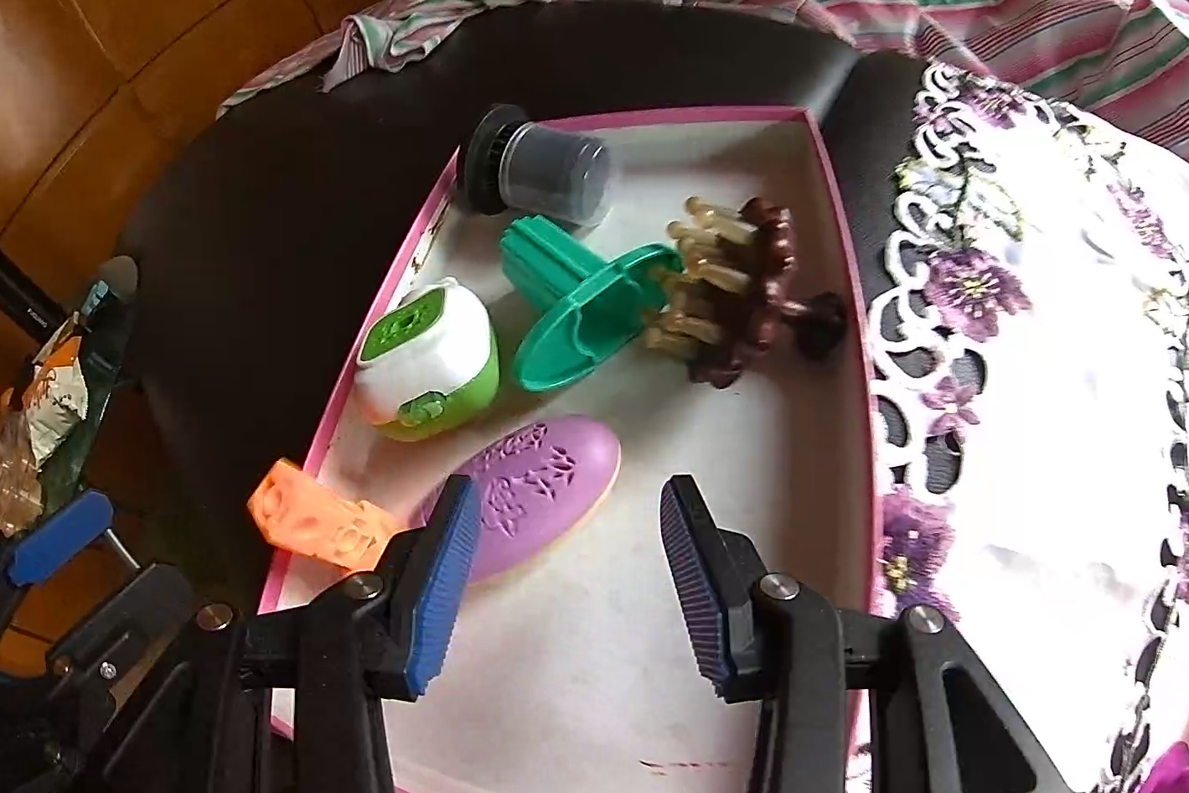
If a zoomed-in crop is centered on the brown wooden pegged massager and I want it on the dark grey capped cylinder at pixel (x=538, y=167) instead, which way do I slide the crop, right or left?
Left.

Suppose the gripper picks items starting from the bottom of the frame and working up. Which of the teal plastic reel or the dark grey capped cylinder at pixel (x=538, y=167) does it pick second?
The dark grey capped cylinder.

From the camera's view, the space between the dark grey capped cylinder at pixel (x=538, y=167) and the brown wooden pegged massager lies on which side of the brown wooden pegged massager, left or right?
Left.

